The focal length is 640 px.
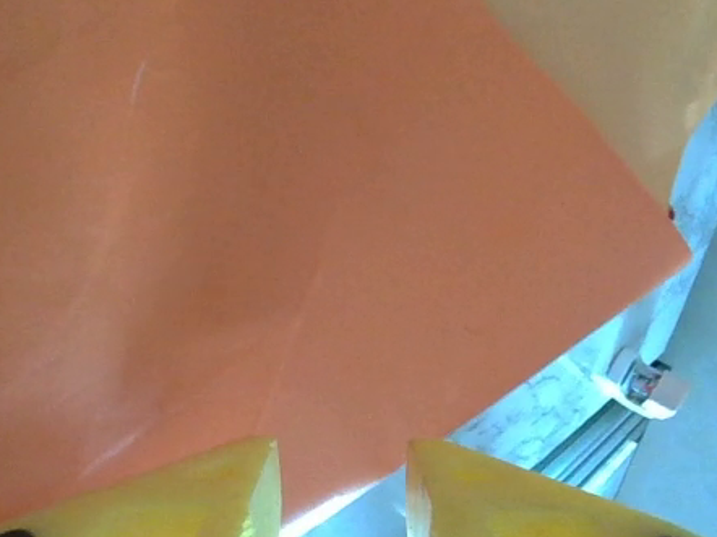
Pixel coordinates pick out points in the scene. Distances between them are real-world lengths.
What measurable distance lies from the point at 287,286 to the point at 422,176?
3.9 cm

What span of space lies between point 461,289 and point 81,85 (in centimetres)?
10.3

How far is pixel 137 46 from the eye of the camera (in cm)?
8.6

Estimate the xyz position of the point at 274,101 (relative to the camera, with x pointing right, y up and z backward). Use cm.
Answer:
(-1.4, 2.8, -10.6)

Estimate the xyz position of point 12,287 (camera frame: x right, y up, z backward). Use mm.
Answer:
(-48, -3, -86)

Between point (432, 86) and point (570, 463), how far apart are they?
0.350m

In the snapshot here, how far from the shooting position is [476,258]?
0.160 m

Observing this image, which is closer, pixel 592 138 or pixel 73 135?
pixel 73 135

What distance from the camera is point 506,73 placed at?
147mm

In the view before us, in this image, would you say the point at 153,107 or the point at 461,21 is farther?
the point at 461,21

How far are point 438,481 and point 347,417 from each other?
6.6cm

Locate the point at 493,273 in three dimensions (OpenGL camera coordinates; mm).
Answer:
(35, -1, -167)

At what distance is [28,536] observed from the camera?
0.063 metres

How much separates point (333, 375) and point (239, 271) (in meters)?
0.036

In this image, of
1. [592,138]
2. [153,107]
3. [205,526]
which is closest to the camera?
[205,526]

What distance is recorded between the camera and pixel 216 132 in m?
0.100

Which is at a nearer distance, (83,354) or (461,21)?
(83,354)

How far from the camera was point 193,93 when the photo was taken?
0.312ft

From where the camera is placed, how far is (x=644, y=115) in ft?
0.704

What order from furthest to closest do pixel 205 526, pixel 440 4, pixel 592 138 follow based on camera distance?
pixel 592 138, pixel 440 4, pixel 205 526

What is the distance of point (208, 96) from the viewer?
3.82 inches

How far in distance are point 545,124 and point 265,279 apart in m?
0.090

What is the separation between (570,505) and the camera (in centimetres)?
7.2
